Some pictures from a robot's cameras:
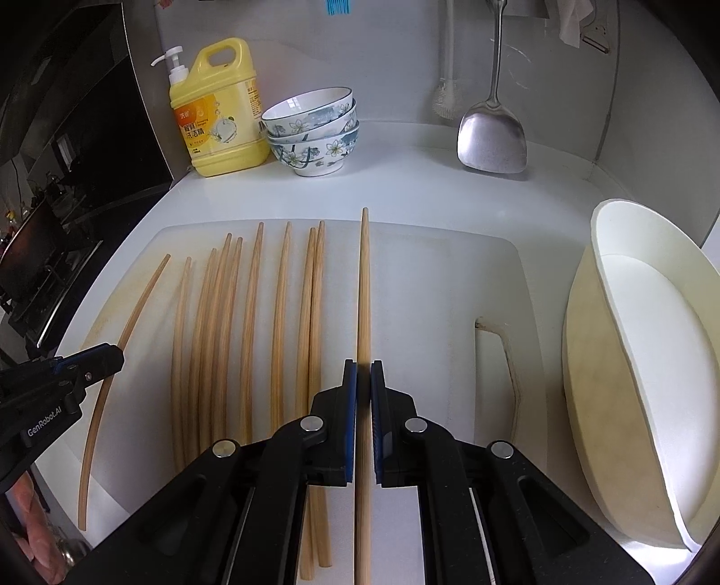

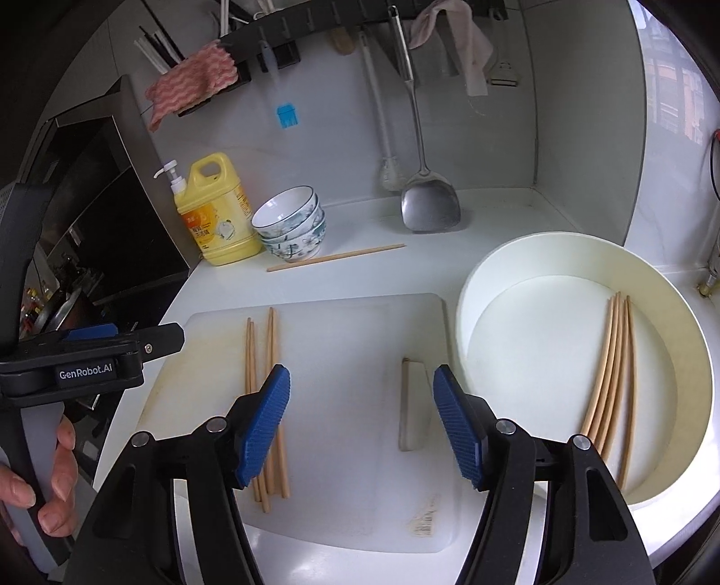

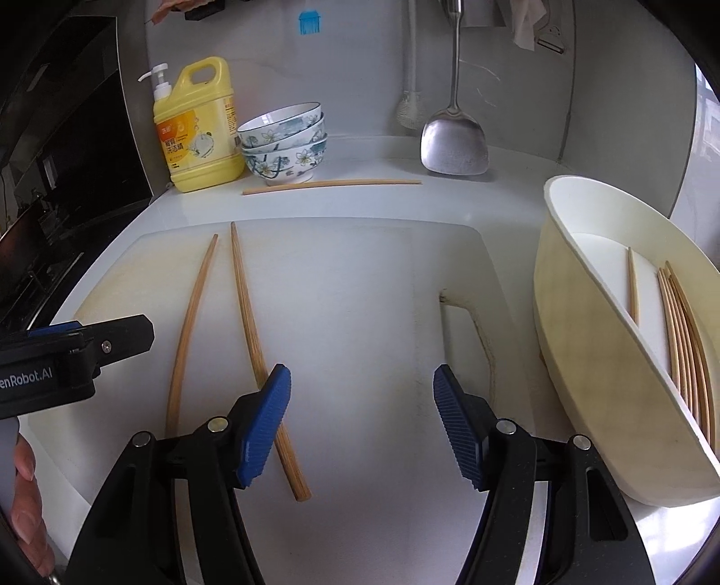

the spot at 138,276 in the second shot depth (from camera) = 57.6 cm.
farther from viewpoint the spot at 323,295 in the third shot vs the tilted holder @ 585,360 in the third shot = The spot at 323,295 in the third shot.
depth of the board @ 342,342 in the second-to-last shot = 30.5 cm.
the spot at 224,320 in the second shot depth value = 38.2 cm.
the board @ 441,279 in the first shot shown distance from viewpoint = 19.1 cm.
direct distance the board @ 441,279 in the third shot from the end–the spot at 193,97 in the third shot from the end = 41.7 cm.
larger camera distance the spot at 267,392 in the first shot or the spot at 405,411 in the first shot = The spot at 267,392 in the first shot.
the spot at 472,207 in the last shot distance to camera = 28.3 cm.
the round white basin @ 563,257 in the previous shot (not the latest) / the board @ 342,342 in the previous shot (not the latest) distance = 28.6 cm.
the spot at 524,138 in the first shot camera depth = 26.4 cm.
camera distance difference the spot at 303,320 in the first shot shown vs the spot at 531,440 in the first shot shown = 4.9 cm.
